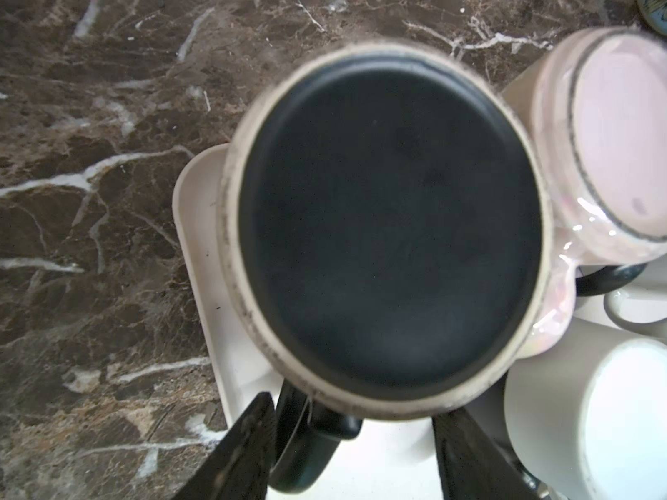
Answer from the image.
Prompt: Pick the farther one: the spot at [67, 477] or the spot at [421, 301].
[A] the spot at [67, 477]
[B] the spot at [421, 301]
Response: A

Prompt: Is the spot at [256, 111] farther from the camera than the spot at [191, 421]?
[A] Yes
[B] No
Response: B

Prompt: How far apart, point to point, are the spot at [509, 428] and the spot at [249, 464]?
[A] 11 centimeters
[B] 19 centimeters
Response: A

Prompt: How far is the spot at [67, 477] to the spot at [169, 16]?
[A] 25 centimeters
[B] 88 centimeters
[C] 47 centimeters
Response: A

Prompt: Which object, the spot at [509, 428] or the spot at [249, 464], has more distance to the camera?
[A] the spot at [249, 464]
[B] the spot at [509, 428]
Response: B

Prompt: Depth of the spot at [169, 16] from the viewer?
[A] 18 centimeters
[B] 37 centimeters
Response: A

